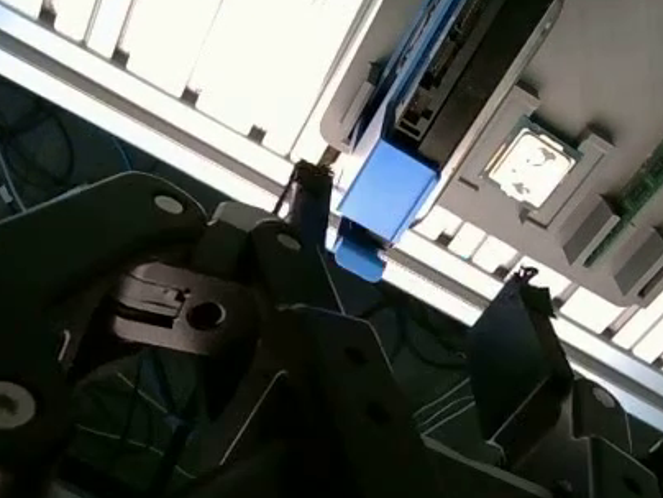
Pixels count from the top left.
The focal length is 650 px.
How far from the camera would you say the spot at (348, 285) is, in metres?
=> The z-distance from the camera to the spot at (348, 285) is 1.316 metres.
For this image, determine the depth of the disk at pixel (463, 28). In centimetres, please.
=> The disk at pixel (463, 28) lies at roughly 17.5 centimetres from the camera.
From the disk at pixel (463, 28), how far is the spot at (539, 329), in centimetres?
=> The 3D distance between the disk at pixel (463, 28) and the spot at (539, 329) comes to 8.6 centimetres.
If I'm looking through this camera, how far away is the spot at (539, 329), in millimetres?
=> The spot at (539, 329) has a depth from the camera of 134 millimetres.
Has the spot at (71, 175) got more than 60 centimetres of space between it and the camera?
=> yes
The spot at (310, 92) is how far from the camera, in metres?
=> In camera coordinates, the spot at (310, 92) has a depth of 0.342 metres.
